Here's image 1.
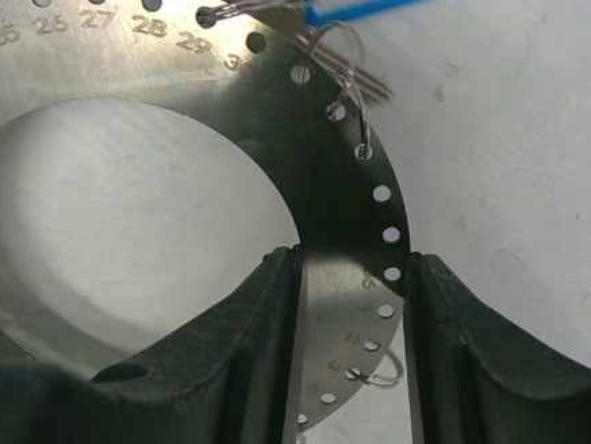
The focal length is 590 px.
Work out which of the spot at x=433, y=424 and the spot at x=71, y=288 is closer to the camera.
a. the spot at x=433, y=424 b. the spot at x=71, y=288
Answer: a
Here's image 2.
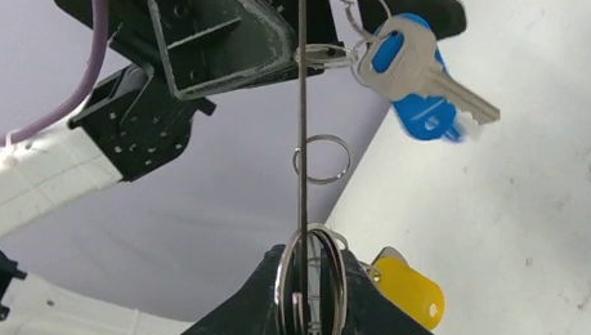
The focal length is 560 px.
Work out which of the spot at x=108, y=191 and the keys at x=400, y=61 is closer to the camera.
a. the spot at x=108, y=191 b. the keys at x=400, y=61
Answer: b
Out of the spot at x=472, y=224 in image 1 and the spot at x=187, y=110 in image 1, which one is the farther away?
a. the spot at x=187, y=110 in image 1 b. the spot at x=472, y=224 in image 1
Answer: b
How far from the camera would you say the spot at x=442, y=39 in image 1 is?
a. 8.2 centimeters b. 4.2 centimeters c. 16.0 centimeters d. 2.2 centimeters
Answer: c
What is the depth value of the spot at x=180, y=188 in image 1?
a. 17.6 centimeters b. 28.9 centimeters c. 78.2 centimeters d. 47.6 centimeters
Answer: a
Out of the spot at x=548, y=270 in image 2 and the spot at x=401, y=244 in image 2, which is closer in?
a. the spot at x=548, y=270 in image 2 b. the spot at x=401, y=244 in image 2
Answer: a
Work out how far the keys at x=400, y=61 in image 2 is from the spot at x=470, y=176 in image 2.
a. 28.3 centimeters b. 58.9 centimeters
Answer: a
